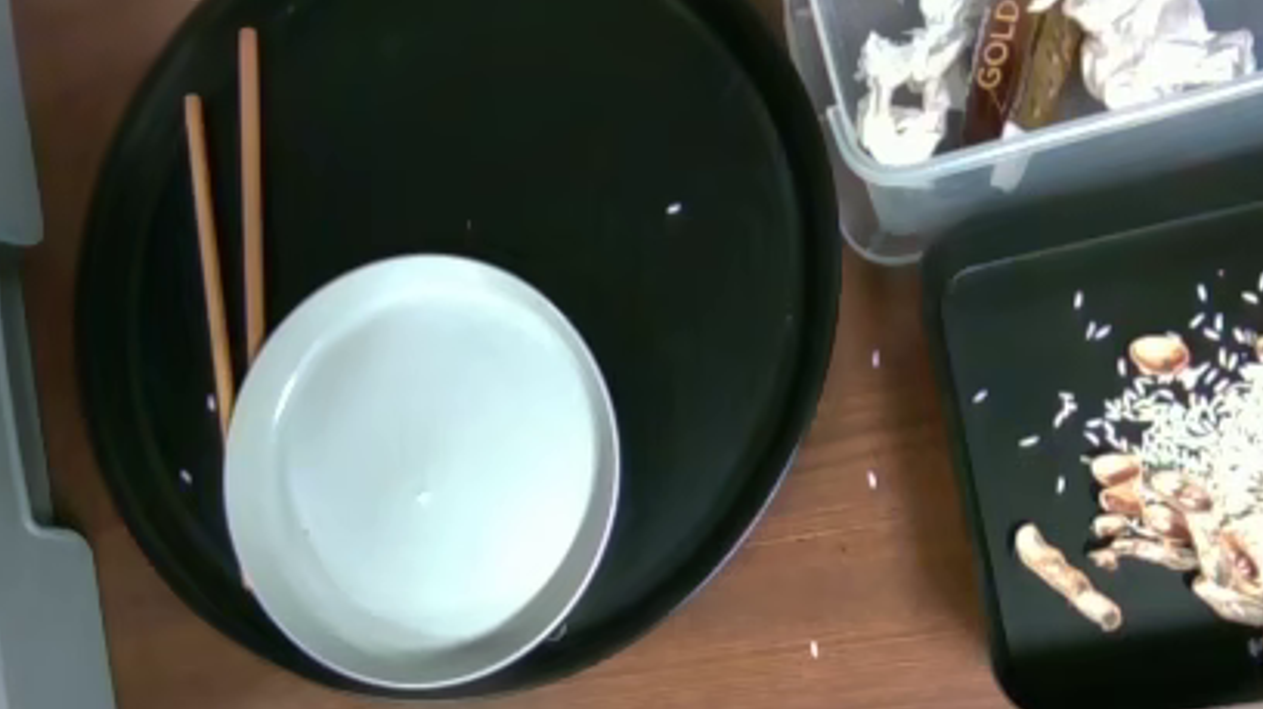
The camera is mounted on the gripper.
Query: To slide the plate located at (422, 465) away from the centre of the photo, which side of it should I push, left or right?
Result: Right
Query: A curtain is raised over the photo from its bottom edge. Which of the gold wrapper located at (1013, 54) or the chopsticks located at (252, 205) gets covered first?
Result: The chopsticks
Query: If a waterline drawn on the image rose steadily from its bottom edge, which of the gold wrapper located at (1013, 54) or the chopsticks located at (252, 205) would it reach last?
Result: The gold wrapper
